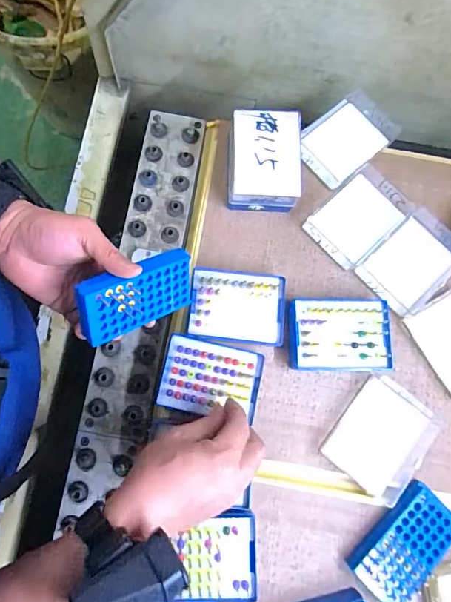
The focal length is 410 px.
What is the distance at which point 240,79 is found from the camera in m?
0.581

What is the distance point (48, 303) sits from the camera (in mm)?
389

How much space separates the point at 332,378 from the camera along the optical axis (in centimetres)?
49.5

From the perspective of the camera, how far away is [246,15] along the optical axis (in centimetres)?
47.5

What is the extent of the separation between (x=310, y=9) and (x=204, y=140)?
185mm

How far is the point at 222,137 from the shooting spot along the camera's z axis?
51.9cm

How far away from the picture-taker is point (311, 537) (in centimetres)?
46.8

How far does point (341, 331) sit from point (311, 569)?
25.1 centimetres

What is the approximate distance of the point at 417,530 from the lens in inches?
18.07

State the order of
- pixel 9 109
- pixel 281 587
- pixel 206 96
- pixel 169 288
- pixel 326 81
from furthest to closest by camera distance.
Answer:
pixel 9 109, pixel 206 96, pixel 326 81, pixel 281 587, pixel 169 288

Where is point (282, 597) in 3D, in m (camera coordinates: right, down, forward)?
(0.055, 0.302, 0.452)

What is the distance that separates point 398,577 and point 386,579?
0.036 feet

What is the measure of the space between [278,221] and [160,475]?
320 millimetres

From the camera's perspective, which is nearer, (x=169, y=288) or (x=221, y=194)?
(x=169, y=288)

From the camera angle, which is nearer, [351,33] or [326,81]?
[351,33]

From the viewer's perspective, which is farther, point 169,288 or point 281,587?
point 281,587

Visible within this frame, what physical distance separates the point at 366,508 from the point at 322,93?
1.728 feet

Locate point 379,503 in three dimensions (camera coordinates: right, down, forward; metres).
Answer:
(0.163, 0.215, 0.480)

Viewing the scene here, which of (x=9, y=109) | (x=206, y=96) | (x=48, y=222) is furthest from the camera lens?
(x=9, y=109)

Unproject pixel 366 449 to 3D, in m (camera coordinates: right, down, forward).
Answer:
(0.155, 0.164, 0.494)

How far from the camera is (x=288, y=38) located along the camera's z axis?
504 millimetres

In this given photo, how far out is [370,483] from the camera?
0.486 m

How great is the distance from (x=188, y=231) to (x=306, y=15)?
280 mm
